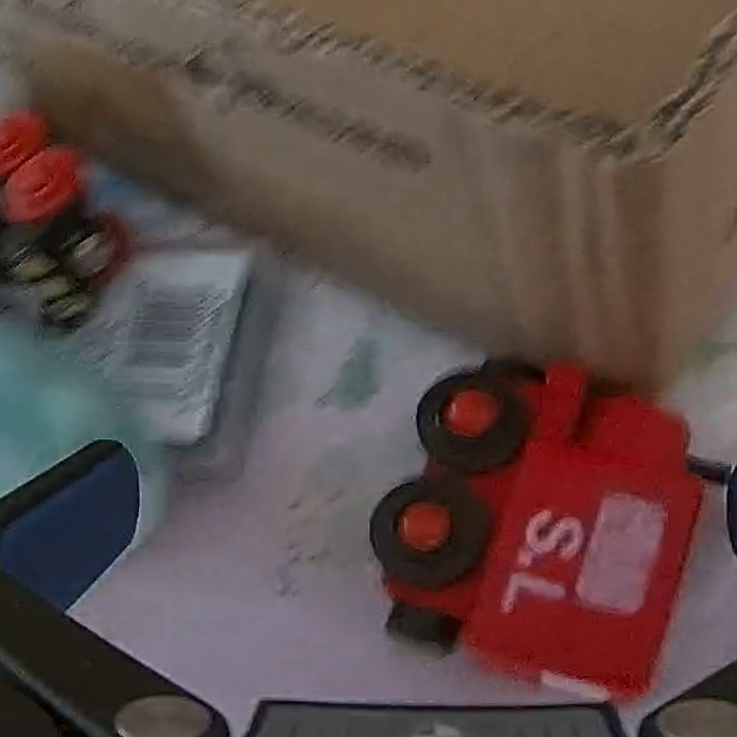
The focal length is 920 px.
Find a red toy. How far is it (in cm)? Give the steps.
Position in the image: (538, 546)
Edges: (409, 481), (686, 560)
Apparent size = sqrt((686 - 409)**2 + (560 - 481)**2) = 288 px
True size ~ 4.4 cm
Depth = focal length * true size / apparent size = 920 * 4.4 / 288 = 14.1 cm
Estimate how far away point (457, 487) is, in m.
0.138
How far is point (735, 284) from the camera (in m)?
0.171
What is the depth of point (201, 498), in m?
0.175
